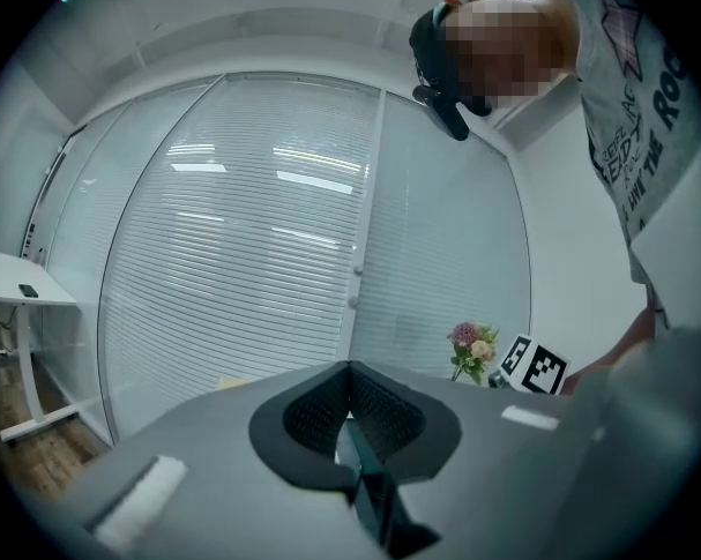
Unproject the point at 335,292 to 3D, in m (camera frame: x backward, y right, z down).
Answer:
(-0.566, -0.049, 0.042)

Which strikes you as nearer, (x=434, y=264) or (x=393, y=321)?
(x=393, y=321)

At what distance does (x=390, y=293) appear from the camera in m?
0.609

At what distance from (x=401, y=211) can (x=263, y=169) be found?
567mm

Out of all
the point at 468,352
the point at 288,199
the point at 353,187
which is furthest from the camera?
the point at 353,187

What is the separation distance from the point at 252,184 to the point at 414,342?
0.843m

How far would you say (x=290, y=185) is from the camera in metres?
0.578

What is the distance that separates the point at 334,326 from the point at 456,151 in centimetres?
114.7

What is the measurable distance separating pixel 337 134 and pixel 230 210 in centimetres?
56.5

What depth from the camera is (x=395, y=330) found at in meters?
0.597

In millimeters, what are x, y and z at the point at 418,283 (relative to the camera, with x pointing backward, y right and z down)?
(-634, 258, 13)

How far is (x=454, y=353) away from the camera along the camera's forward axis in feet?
2.069

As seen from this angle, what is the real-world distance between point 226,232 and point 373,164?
0.631 m

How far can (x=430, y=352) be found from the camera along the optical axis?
61.3 centimetres

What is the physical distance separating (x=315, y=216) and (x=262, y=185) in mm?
241

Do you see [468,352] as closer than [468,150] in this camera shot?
Yes

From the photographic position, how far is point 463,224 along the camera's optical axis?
0.713 meters

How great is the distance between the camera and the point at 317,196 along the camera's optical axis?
592 millimetres

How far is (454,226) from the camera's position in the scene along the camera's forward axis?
700 millimetres

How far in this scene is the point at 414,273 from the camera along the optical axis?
635 mm

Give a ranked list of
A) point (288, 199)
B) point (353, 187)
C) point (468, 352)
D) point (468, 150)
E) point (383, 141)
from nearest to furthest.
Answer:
point (468, 352), point (288, 199), point (353, 187), point (383, 141), point (468, 150)

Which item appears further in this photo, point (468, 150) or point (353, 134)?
point (468, 150)

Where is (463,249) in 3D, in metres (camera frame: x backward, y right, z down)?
(-0.694, 0.506, -0.134)
